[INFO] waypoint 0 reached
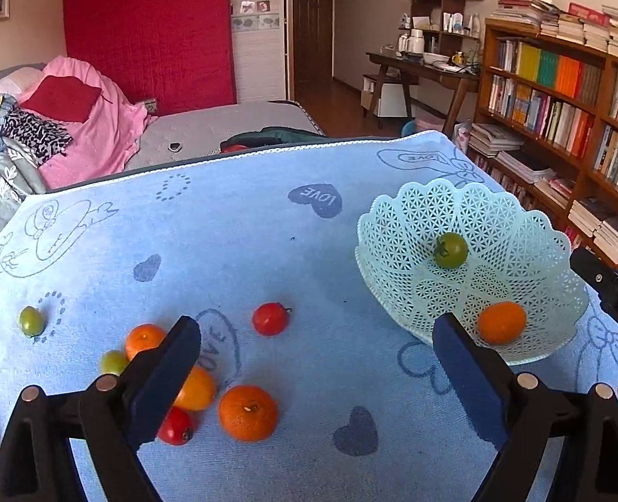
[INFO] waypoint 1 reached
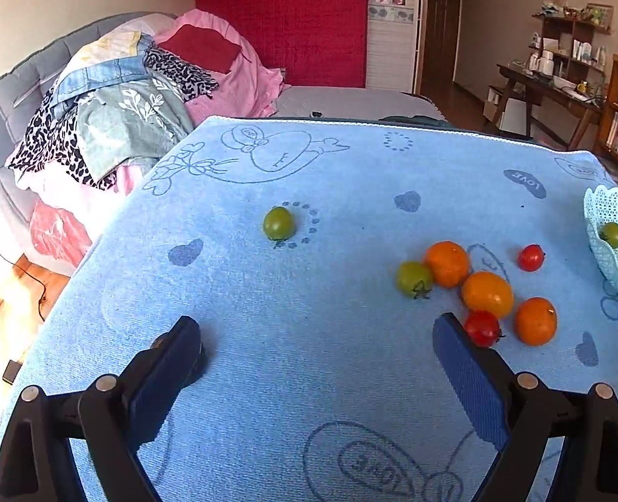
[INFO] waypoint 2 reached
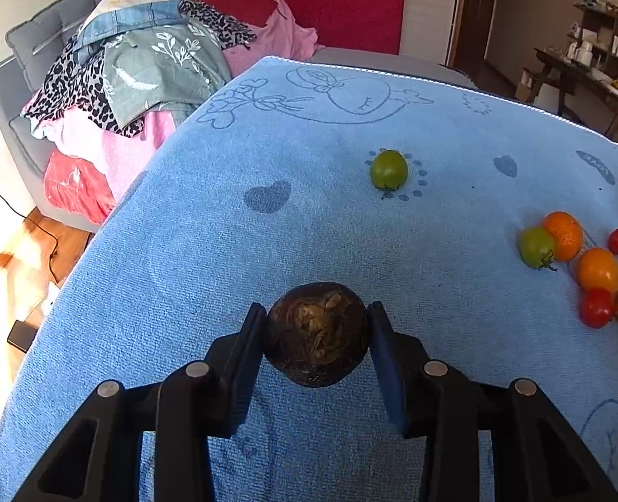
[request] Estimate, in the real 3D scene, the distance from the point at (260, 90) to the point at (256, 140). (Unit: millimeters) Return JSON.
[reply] {"estimate_mm": 121}
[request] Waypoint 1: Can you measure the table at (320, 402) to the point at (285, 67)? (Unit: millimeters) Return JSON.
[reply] {"estimate_mm": 3116}
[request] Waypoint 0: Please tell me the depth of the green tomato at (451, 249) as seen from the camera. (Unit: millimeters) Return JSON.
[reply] {"estimate_mm": 267}
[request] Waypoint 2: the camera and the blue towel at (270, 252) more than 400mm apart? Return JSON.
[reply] {"estimate": false}
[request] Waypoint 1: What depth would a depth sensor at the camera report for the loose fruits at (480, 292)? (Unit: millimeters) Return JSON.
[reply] {"estimate_mm": 206}
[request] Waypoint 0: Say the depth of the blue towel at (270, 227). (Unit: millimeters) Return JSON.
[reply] {"estimate_mm": 339}
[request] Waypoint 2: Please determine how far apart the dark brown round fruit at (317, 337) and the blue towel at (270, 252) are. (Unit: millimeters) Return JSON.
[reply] {"estimate_mm": 90}
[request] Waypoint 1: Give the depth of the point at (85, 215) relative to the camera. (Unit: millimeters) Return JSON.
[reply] {"estimate_mm": 834}
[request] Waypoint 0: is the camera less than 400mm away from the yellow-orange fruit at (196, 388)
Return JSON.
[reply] {"estimate": true}
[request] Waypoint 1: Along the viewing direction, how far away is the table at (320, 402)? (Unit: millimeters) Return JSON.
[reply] {"estimate_mm": 178}
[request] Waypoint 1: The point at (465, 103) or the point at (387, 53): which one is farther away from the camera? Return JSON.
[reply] {"estimate": "point at (465, 103)"}
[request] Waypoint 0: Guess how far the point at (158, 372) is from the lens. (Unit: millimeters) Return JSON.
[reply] {"estimate_mm": 77}
